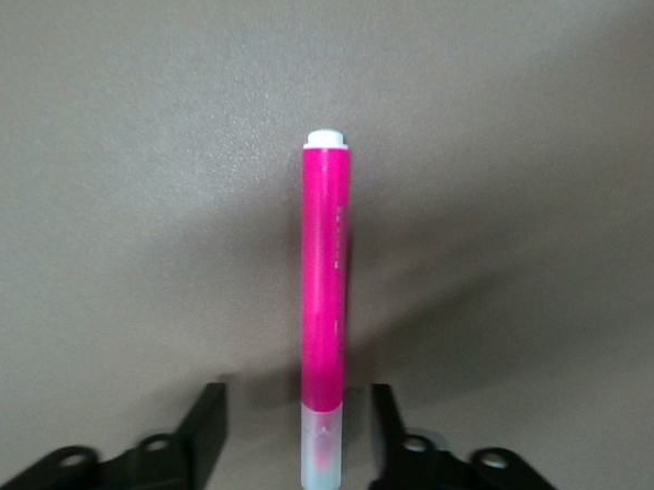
- the spot at pixel (x=639, y=176) depth value: 15.1 centimetres
- depth of the spot at pixel (x=141, y=401): 15.9 centimetres
- the spot at pixel (x=269, y=143) observed depth: 14.6 centimetres
- camera depth of the spot at pixel (x=264, y=420): 16.1 centimetres
